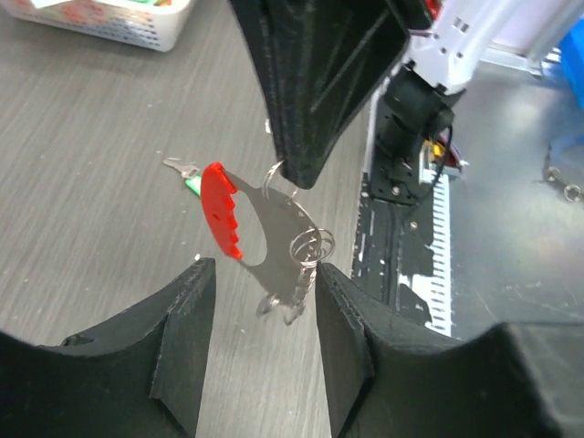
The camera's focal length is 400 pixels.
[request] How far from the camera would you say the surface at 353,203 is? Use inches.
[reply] approximately 21.8 inches
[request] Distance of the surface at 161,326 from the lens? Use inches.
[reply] approximately 3.2 inches
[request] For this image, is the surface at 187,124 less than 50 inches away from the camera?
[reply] yes
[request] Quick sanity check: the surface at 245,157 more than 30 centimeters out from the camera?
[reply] yes
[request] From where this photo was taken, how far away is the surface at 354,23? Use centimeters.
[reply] approximately 15.8 centimeters
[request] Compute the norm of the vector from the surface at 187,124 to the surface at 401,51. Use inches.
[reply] approximately 17.9 inches
